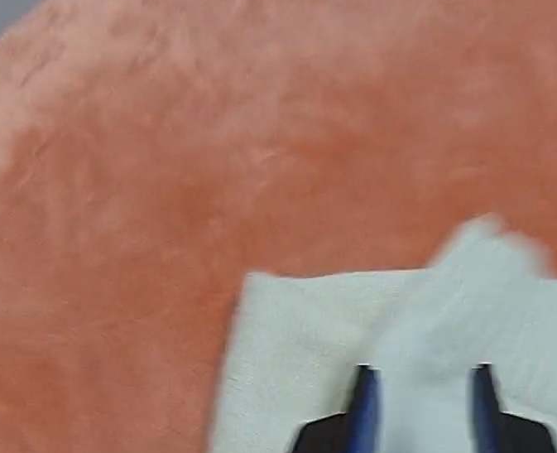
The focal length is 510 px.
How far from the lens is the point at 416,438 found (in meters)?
0.17

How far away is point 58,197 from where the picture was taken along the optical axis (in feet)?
0.84

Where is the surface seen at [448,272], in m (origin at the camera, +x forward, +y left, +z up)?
(0.218, -0.075, -0.020)

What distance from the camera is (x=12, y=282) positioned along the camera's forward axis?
22.6 cm

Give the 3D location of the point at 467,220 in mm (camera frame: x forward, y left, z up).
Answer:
(253, -97, 3)

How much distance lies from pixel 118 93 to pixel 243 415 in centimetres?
21.4

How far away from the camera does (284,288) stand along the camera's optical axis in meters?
0.22

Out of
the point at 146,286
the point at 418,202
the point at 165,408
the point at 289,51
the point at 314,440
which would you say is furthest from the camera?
the point at 289,51

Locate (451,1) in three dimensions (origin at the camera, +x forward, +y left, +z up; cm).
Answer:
(42.0, -14.7, 20.9)

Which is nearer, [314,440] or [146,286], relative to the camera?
[314,440]

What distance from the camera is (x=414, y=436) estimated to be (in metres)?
0.18

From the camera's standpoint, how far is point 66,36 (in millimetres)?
352

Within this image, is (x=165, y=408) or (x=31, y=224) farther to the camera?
(x=31, y=224)

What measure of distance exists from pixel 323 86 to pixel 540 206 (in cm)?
15.3

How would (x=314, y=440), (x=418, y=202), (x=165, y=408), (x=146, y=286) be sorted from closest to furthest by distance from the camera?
(x=314, y=440) → (x=165, y=408) → (x=146, y=286) → (x=418, y=202)

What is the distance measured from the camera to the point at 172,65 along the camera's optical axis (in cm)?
32.7

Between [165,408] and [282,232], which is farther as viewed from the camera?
[282,232]

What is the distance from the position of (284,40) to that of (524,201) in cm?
20.0

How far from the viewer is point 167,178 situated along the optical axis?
0.26 metres

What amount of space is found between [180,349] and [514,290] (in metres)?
0.15

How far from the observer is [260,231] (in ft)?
0.80

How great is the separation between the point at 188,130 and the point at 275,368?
0.15 m

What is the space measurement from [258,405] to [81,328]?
0.281 feet
